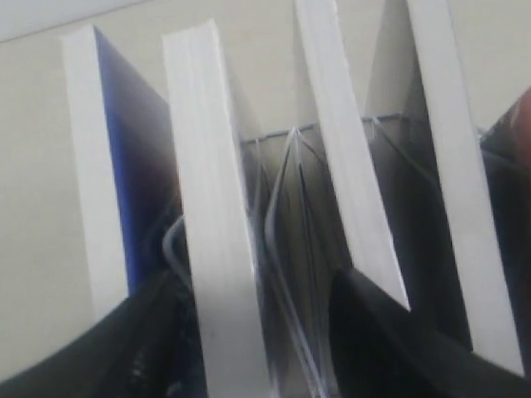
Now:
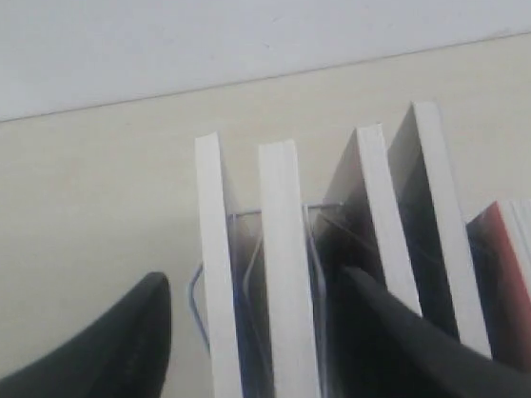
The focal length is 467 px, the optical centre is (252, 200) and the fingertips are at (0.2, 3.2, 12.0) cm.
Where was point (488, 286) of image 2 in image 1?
[516, 218]
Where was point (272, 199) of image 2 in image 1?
[185, 117]
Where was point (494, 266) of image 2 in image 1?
[525, 187]
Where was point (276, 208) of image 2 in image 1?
[193, 131]
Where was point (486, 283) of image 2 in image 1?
[511, 213]
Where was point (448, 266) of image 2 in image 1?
[448, 199]
